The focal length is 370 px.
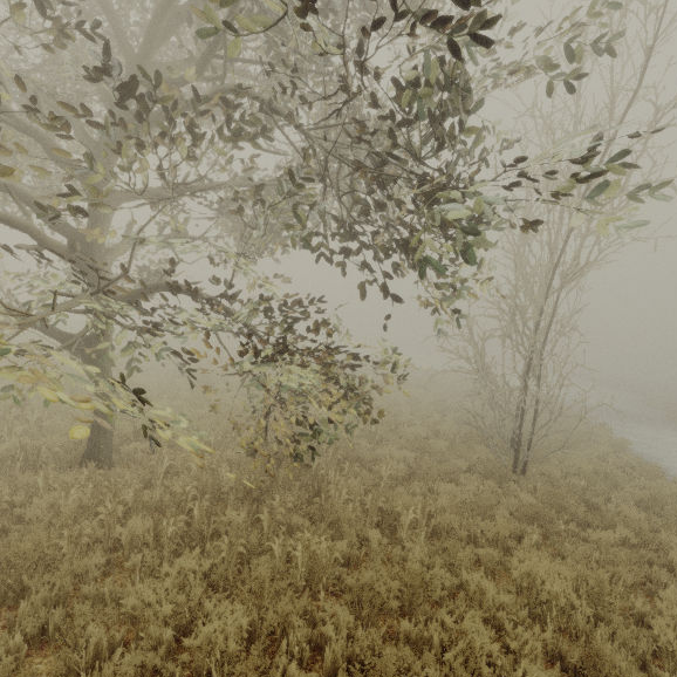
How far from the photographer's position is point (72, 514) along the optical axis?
16.8ft

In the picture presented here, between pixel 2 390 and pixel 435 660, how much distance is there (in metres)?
4.69

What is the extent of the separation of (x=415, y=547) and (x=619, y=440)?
13359 millimetres

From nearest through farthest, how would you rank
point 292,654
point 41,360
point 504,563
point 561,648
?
1. point 41,360
2. point 292,654
3. point 561,648
4. point 504,563

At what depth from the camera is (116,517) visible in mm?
5271

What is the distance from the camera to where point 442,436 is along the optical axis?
13.0 metres

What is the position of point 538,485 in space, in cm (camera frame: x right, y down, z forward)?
(483, 357, 927)

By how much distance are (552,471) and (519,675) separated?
780cm

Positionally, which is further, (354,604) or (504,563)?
(504,563)

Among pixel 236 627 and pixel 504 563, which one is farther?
pixel 504 563

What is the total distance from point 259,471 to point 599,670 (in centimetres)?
556

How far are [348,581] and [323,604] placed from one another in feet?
1.43

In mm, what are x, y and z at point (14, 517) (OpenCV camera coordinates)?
(-4898, 2700, 5533)

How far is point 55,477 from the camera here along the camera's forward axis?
6470mm

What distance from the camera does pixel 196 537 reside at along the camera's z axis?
216 inches

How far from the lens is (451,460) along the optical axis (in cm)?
1010

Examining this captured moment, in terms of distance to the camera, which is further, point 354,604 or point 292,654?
point 354,604

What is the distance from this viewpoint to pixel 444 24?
2406 millimetres

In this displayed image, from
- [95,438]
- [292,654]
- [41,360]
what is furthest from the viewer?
[95,438]

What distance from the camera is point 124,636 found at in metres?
3.91

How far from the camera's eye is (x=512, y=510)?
8159 mm

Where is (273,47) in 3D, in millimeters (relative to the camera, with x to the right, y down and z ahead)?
(-1001, -4439, 5665)

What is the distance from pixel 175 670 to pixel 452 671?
2805 millimetres
